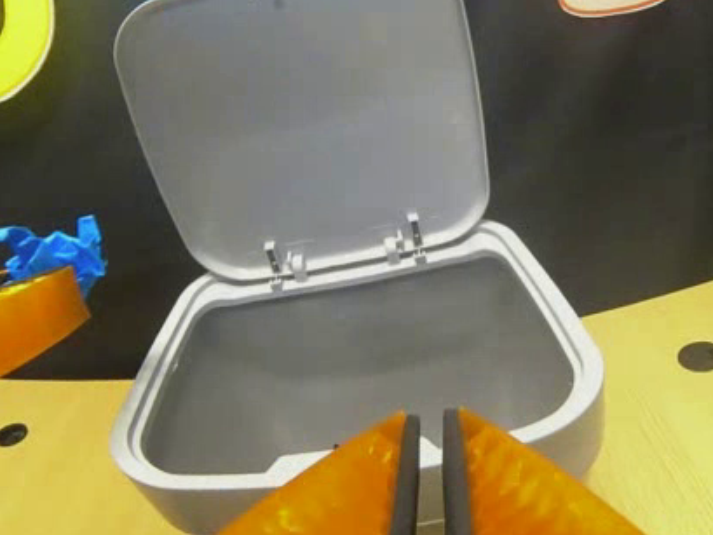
Q1. Along the viewing direction, how far away is pixel (x=128, y=74), in cm?
A1. about 28.2 centimetres

Q2. Say which is nearer to the lens: pixel (x=551, y=28) or pixel (x=363, y=142).
A2. pixel (x=363, y=142)

Q3. Is the separation between pixel (x=550, y=119) and the camera under 33 centimetres?
A3. no

